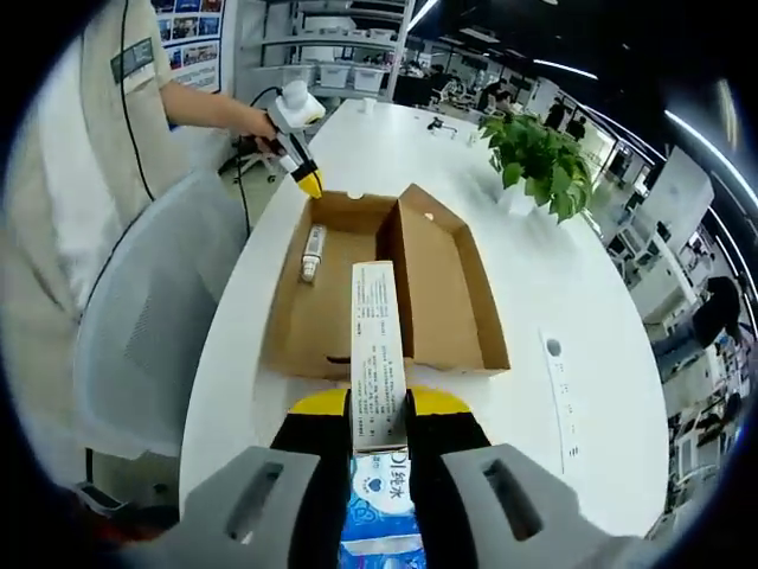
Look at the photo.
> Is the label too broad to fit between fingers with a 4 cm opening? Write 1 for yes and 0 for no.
0
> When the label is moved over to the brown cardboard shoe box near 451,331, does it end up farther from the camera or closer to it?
farther
